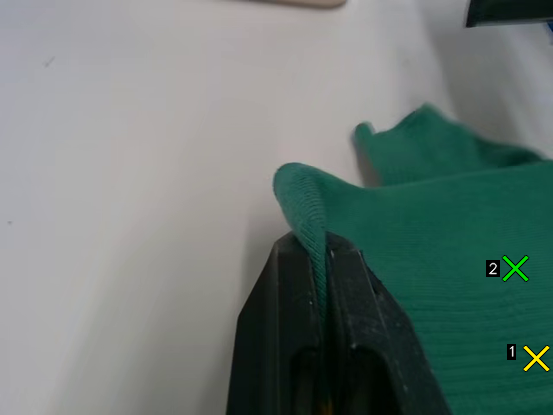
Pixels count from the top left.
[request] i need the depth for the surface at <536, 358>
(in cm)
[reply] Estimated at 8.9 centimeters.
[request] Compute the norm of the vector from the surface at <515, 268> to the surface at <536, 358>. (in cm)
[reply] Around 2.8 centimeters, point to point.
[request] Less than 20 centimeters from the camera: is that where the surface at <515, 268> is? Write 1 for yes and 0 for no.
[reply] 1
